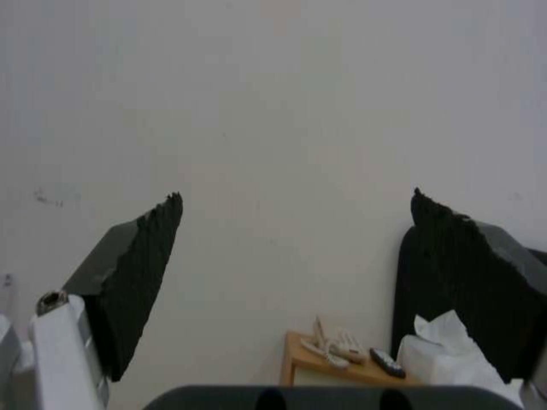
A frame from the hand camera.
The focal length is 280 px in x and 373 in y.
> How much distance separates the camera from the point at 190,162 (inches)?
45.5in, roughly.
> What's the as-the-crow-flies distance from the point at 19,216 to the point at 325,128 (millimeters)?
Roughly 1293mm.
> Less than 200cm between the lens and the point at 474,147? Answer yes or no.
Yes
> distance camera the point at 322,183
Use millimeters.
Roughly 1150mm from the viewpoint.
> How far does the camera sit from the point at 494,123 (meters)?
Somewhere near 1.180m.
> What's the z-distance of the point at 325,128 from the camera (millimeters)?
Looks like 1168mm.
